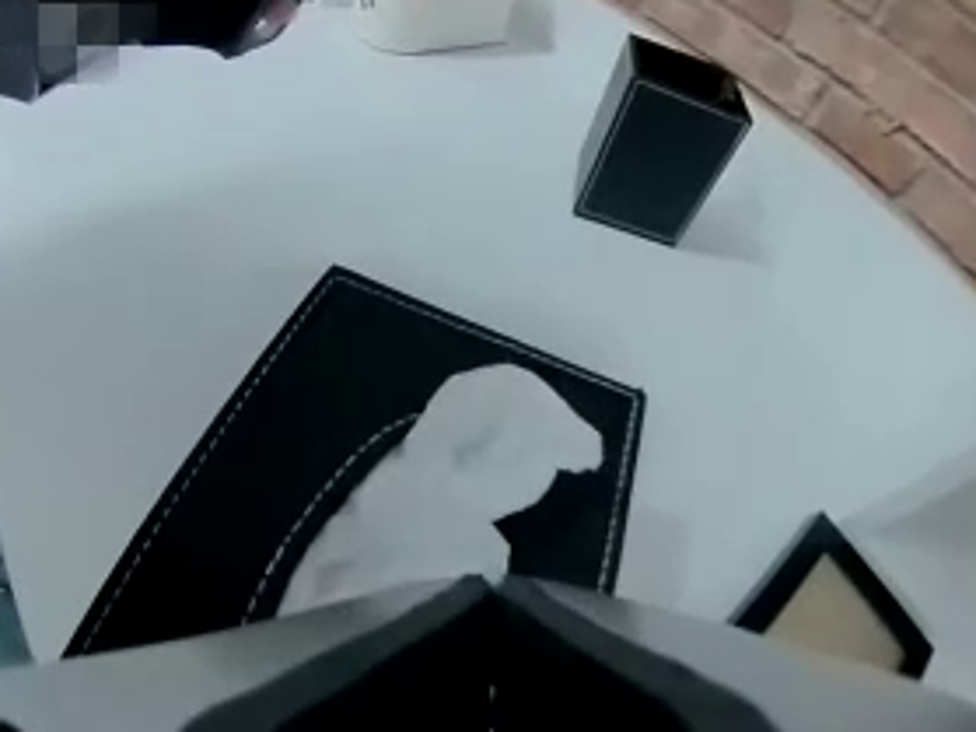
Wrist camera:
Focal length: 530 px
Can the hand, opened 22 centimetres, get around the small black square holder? Yes
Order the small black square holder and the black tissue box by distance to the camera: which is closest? Going with the black tissue box.
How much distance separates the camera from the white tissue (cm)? Depth: 14.4 centimetres.
